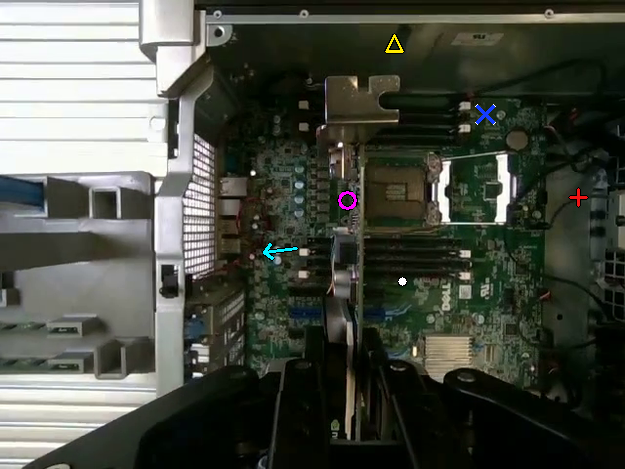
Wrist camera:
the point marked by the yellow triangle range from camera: 25.6 cm
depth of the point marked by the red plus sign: 36.8 cm
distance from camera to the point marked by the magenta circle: 36.5 cm
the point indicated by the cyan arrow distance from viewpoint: 37.1 cm
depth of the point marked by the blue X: 35.9 cm
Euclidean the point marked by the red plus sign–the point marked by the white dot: 18.9 cm
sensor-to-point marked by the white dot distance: 36.6 cm
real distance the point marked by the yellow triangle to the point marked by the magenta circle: 14.6 cm
